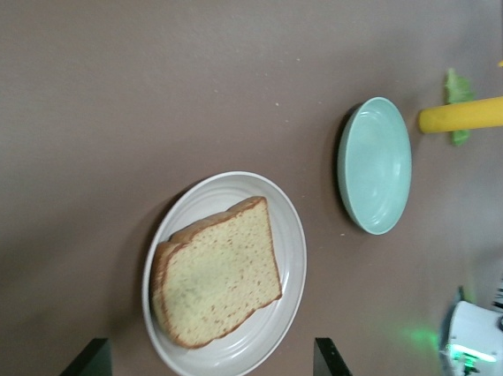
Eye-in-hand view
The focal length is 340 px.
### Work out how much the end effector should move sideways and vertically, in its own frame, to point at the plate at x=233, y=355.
It's 8 mm to the right and 93 mm down.

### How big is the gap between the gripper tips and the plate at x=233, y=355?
My estimate: 193 mm.

